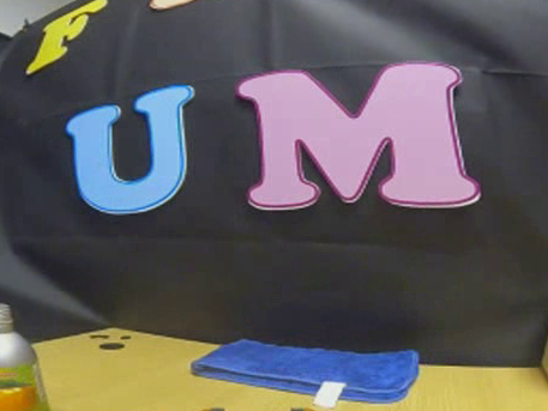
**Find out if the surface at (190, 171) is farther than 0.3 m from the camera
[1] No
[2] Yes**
[2] Yes

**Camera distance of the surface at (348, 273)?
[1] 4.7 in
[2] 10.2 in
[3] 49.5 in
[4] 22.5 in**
[4] 22.5 in

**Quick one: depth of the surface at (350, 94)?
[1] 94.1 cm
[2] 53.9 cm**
[2] 53.9 cm

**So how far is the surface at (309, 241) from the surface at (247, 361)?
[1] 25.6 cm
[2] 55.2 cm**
[1] 25.6 cm

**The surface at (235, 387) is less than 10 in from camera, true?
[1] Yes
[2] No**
[2] No

